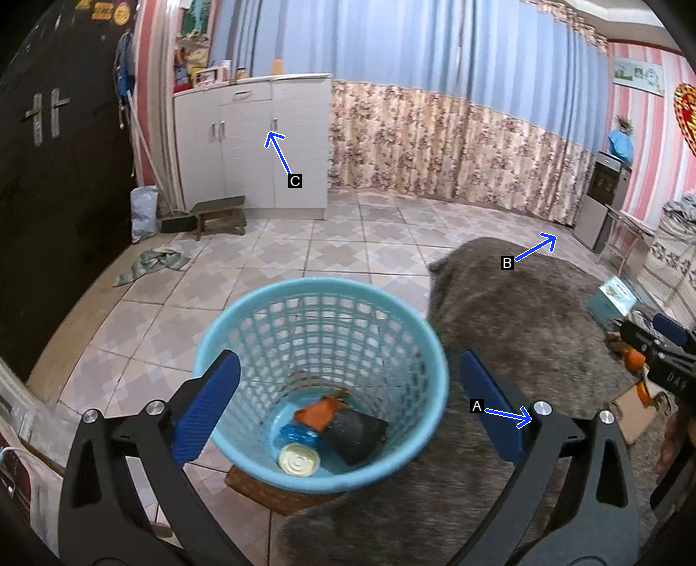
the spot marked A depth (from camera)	0.06 m
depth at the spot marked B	1.97 m
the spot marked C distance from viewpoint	1.35 m
